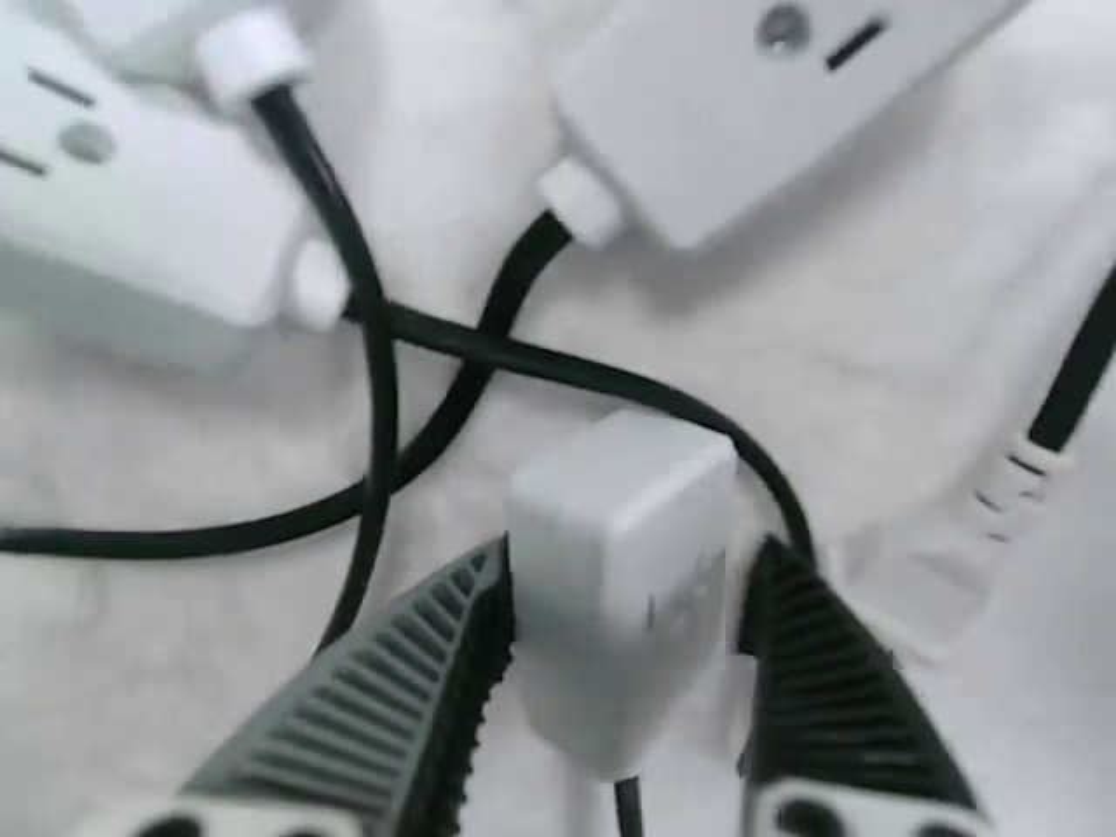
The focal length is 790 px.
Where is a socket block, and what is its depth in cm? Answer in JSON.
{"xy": [609, 515], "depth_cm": 9.6}
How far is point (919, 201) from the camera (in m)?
0.11
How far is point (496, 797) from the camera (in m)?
0.16
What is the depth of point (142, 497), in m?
0.13
